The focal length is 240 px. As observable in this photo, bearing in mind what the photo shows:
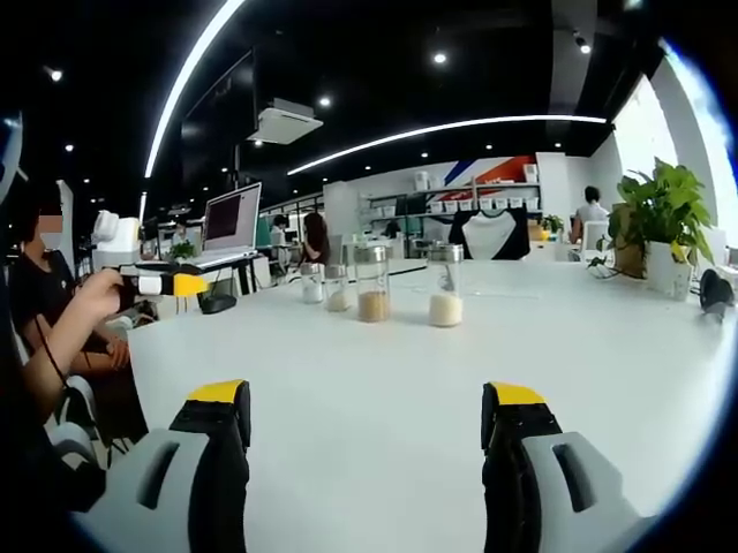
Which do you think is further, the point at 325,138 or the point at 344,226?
the point at 344,226

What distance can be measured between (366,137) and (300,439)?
4.85 metres

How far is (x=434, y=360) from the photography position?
0.856ft

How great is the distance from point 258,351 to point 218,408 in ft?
0.84

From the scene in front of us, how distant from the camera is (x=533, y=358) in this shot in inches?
8.63

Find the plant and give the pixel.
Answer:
[664,220]

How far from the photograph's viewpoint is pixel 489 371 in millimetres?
218

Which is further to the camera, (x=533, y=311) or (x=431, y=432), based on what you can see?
(x=533, y=311)

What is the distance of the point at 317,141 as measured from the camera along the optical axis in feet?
13.23

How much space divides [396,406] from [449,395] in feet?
0.16

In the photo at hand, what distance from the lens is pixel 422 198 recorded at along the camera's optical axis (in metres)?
3.75

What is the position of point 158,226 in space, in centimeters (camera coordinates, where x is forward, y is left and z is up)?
(409.7, 487.6, 116.7)

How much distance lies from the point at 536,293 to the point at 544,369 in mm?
331

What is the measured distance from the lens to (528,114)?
93.70 inches

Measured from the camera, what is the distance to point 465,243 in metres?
1.20

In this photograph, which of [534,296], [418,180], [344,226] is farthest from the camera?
[344,226]

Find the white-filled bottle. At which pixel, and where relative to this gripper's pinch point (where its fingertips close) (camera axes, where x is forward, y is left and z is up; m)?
(445, 292), offset (0.211, -0.104, 0.032)

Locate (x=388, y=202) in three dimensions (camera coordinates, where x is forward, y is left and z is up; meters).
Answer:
(5.760, -0.540, 1.805)

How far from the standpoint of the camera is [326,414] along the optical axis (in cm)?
18.4
